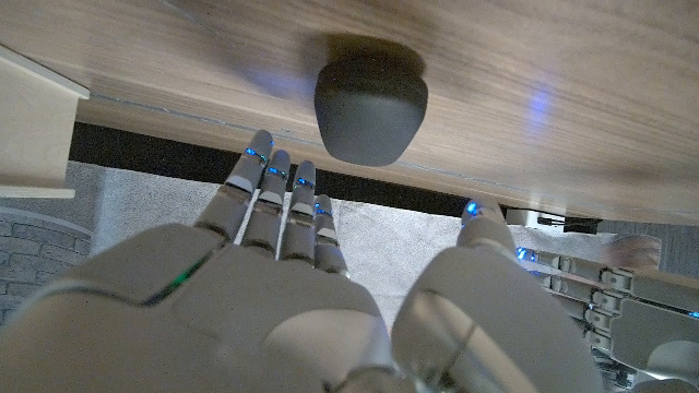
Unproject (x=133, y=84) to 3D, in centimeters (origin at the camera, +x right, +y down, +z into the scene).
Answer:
(-19.7, -10.2, 22.6)

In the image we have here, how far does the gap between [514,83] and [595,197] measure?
409 millimetres

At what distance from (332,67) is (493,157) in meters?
0.225

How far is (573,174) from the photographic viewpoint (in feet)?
0.922

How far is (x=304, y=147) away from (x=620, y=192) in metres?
0.451

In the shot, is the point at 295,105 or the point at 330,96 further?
the point at 295,105

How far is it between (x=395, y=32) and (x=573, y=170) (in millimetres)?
283

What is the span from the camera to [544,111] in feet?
0.508

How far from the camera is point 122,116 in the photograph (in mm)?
363

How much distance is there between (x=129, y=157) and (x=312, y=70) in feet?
1.689

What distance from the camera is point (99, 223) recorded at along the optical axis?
451mm

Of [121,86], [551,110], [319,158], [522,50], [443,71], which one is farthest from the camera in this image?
[319,158]

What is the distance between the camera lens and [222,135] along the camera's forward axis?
1.275ft

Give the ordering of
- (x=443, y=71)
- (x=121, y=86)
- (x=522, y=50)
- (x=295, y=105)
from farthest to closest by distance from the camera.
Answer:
(x=121, y=86) > (x=295, y=105) > (x=443, y=71) > (x=522, y=50)

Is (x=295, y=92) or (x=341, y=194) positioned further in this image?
(x=341, y=194)

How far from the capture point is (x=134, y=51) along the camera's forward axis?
0.536ft

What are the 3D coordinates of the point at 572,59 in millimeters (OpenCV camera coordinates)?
(101, -59, 107)

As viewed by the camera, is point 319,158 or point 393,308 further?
point 393,308

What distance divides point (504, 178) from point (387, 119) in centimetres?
31.6

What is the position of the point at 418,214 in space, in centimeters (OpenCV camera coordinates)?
(18.2, 2.7, 59.3)

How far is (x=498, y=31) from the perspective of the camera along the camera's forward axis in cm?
9.9

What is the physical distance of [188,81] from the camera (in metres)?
0.198

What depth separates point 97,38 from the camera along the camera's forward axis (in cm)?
15.5
